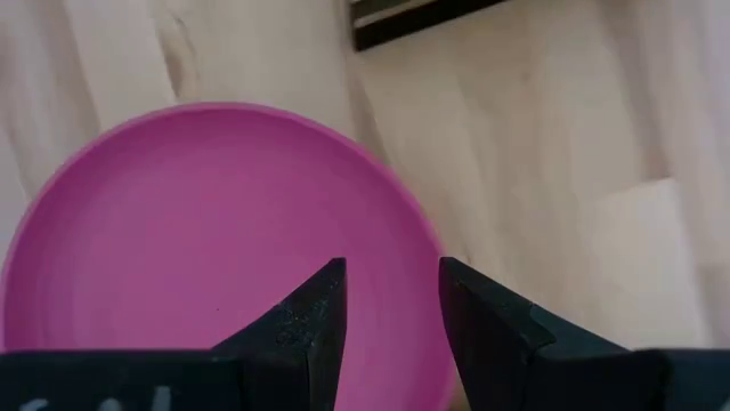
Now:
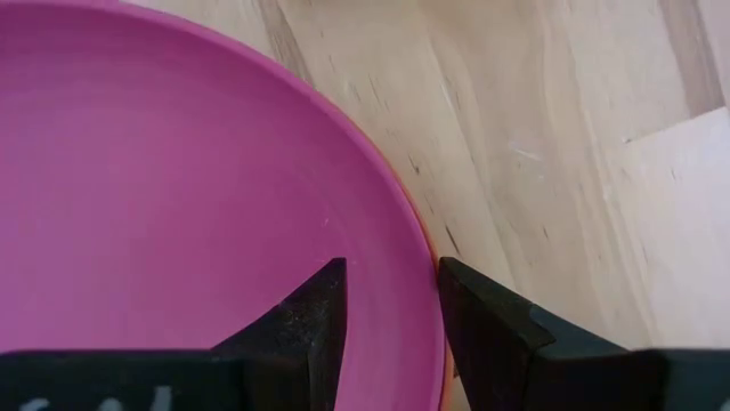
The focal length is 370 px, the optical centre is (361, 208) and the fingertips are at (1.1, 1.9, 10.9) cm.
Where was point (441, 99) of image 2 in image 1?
[468, 153]
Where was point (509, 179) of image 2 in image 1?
[513, 215]
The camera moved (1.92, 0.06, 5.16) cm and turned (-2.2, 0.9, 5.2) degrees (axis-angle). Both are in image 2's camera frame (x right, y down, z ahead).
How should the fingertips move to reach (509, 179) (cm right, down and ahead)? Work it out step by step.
Same point in image 1: (513, 215)
Lens distortion: small
Corrected for the turn = (513, 215) rotated by (2.2, -0.9, -5.2) degrees = (506, 187)
Parallax in y = 187 - 179 = 8 px, too small to triangulate
Depth by eye ≈ 13.5 cm
Right of the camera = (x - centre x) * depth / focal length = (509 - 361) * 13.5 / 370 = 5.4 cm
Down from the camera = (y - centre y) * depth / focal length = (179 - 208) * 13.5 / 370 = -1.1 cm
Offset = (right, down, depth) - fingertips = (5.4, -1.1, 13.5) - (1.1, 1.9, 10.9) = (4.3, -3.0, 2.6) cm
Between the fingers? no
